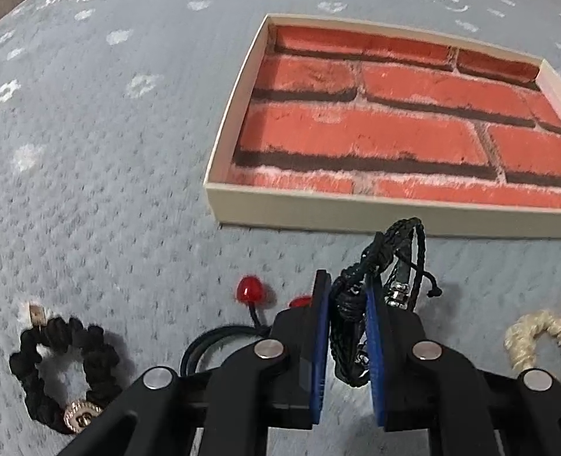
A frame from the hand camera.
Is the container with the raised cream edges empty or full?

Empty

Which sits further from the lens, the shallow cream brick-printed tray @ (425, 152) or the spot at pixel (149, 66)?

the spot at pixel (149, 66)

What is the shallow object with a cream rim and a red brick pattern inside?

A tray

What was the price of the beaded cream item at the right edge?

The price of that item cannot be determined from the photo.

